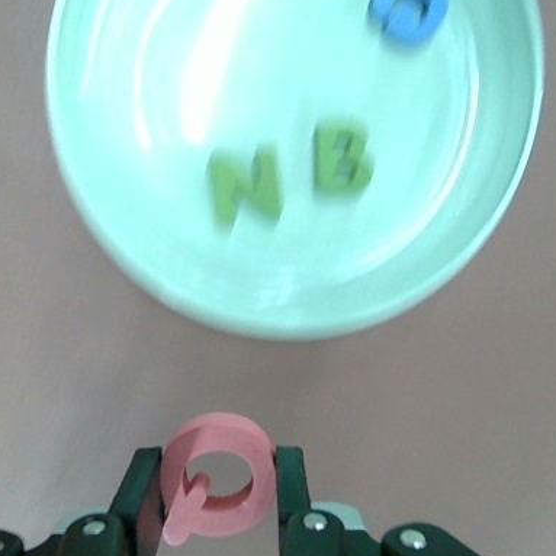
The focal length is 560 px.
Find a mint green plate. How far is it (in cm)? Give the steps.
Position in the image: (203, 38)
Endpoints: (52, 130), (534, 130)
Size in pixels = 534 - 52 = 482 px
True size: about 19.4 cm
Distance from the camera = focal length * true size / size in pixels = 560 * 19.4 / 482 = 22.5 cm
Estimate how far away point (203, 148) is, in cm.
24.5
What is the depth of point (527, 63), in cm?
22.8
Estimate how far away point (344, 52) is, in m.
0.24
